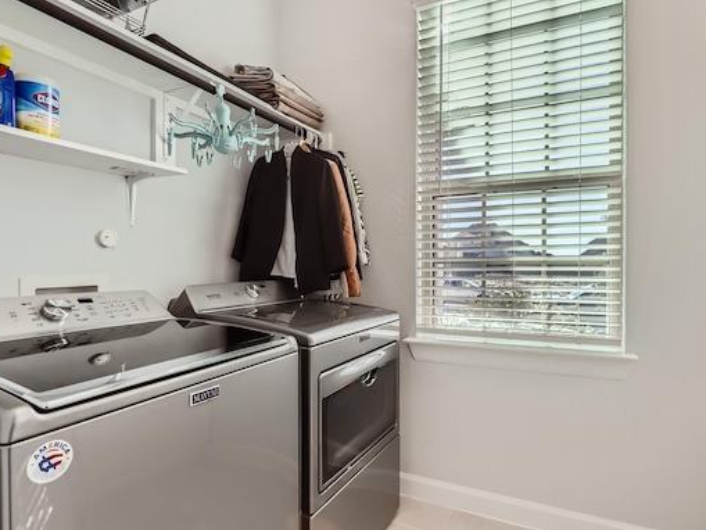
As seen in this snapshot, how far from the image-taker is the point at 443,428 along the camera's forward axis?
2025 millimetres

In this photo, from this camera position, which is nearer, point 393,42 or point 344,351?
point 344,351

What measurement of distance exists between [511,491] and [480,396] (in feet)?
1.50

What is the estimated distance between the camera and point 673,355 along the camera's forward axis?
155 centimetres

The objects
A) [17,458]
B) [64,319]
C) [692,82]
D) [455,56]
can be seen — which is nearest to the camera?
[17,458]

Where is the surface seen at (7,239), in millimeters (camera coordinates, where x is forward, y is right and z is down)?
(1291, -1013, -75)

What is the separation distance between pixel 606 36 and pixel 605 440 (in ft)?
5.65

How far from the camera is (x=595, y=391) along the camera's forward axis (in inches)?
66.4

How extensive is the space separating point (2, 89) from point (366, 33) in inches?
65.7

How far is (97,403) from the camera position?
0.82 m

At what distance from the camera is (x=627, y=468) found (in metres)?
1.63

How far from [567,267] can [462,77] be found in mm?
1050

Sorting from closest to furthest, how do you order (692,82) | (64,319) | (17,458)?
(17,458)
(64,319)
(692,82)

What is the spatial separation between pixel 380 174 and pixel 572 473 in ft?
5.56

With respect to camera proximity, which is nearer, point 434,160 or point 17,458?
point 17,458

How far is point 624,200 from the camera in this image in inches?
63.9

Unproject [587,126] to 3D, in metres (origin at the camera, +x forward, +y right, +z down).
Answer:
(1.72, 1.03, -0.60)

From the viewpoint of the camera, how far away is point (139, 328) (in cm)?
137

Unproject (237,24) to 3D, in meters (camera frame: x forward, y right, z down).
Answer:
(2.17, -0.58, -1.24)

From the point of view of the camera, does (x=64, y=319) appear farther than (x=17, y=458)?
Yes

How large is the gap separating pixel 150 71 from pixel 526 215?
1.65 meters

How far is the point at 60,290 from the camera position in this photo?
56.0 inches

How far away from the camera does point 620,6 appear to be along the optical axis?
1635 millimetres
